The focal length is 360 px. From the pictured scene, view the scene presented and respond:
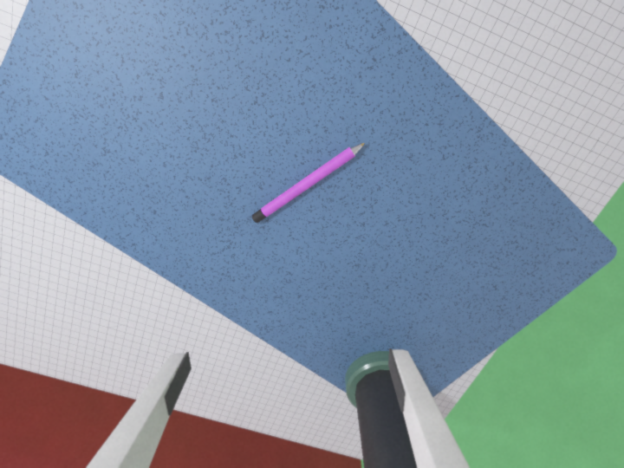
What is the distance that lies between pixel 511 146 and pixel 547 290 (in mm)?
178

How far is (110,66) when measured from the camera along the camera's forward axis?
315mm

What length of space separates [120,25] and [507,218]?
402 mm

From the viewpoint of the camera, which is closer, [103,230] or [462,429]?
[103,230]

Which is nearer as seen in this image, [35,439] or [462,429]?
[35,439]

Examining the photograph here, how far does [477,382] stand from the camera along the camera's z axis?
4.437 feet

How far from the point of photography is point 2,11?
0.301 m

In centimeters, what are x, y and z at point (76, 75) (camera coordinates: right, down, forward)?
(-20.8, -14.0, 31.9)

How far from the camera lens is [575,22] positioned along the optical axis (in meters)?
0.303

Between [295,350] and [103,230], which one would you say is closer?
[103,230]

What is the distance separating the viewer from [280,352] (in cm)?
44.5

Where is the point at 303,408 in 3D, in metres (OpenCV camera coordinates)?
(-0.011, 0.234, 0.483)

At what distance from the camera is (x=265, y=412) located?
486mm

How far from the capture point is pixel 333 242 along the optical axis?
383 mm

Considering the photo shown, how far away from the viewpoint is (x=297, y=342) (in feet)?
1.432

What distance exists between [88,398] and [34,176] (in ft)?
1.418

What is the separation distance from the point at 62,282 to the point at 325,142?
33.2 cm
